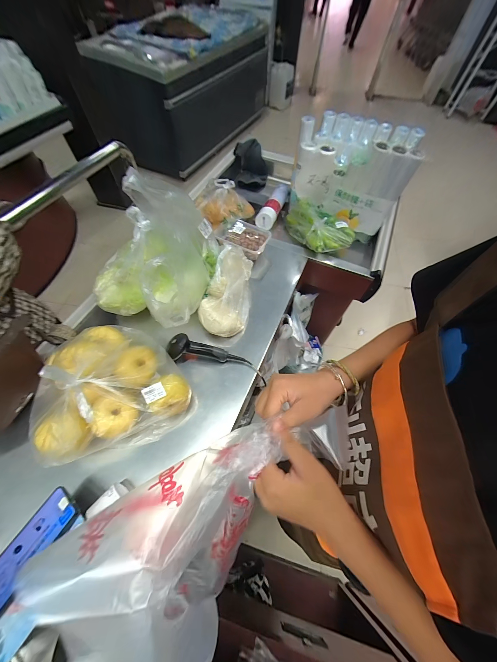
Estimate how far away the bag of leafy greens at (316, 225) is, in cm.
82.7
